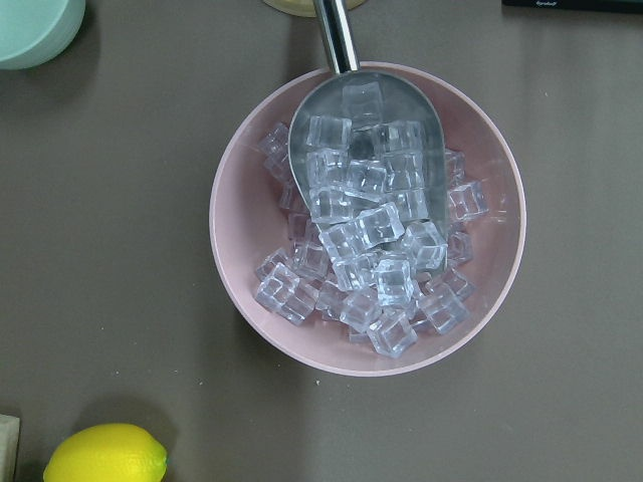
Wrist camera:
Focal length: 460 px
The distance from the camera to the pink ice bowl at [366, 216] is 30 cm.
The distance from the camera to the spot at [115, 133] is 41 cm.
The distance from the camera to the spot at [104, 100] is 41 cm.
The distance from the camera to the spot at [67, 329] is 40 cm.
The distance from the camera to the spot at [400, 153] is 30 cm.
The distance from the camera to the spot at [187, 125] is 40 cm.
